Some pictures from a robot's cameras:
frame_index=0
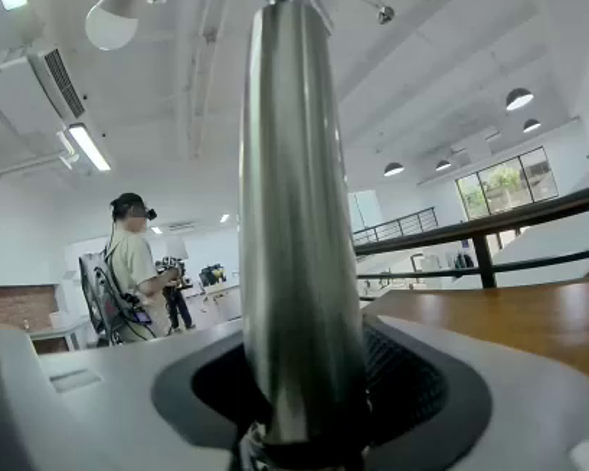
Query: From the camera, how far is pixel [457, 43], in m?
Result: 2.0
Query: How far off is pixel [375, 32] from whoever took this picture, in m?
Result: 2.1
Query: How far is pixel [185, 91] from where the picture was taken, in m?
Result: 2.3
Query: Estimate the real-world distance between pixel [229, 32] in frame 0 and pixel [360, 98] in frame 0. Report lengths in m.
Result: 2.7
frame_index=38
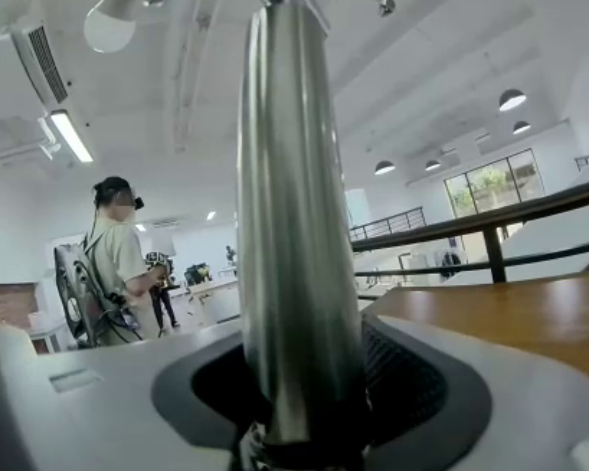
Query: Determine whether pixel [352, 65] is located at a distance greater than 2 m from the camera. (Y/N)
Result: Y
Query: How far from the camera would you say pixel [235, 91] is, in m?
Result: 2.9
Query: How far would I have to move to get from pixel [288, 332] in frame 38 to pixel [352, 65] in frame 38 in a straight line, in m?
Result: 4.0
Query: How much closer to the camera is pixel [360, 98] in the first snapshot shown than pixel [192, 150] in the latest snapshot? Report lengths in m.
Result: 0.6
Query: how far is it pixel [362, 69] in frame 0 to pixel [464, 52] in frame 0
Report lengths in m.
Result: 1.8
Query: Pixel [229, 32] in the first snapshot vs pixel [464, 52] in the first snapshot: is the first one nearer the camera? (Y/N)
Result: Y
